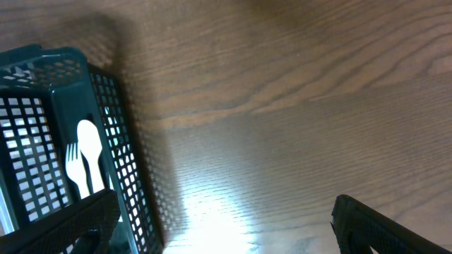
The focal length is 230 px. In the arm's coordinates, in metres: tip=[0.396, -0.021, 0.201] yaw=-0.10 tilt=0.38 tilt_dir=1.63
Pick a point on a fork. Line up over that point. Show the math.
Fork: at (75, 172)
Where the gripper would land: (234, 143)
Offset right in the image ≈ -0.218 m
Offset up in the image ≈ -0.043 m
Image right, in the arm's axes = (cos(yaw), sin(yaw)) = (cos(-0.10), sin(-0.10)) = (0.995, -0.100)
Image up, in the arm's axes = (-sin(yaw), cos(yaw)) = (0.100, 0.995)
Move = offset right · image right + offset up · image up = -0.218 · (0.995, -0.100) + (-0.043) · (0.100, 0.995) = (-0.221, -0.021) m
Target = tip + move = (0.396, -0.021) + (-0.221, -0.021) = (0.175, -0.042) m
Distance to move = √((-0.221)² + (-0.021)²) = 0.222 m
Lined up before moving (within 0.02 m)? 0.222 ≥ 0.02, so no
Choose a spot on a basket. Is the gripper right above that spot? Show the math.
Basket: at (58, 92)
Where the gripper would land: (234, 143)
Offset right in the image ≈ -0.243 m
Offset up in the image ≈ 0.067 m
Image right, in the arm's axes = (cos(yaw), sin(yaw)) = (cos(-0.10), sin(-0.10)) = (0.995, -0.100)
Image up, in the arm's axes = (-sin(yaw), cos(yaw)) = (0.100, 0.995)
Move = offset right · image right + offset up · image up = -0.243 · (0.995, -0.100) + 0.067 · (0.100, 0.995) = (-0.235, 0.091) m
Target = tip + move = (0.396, -0.021) + (-0.235, 0.091) = (0.161, 0.070) m
Distance to move = √((-0.235)² + 0.091²) = 0.252 m
Lined up (within 0.02 m)? 0.252 ≥ 0.02, so no
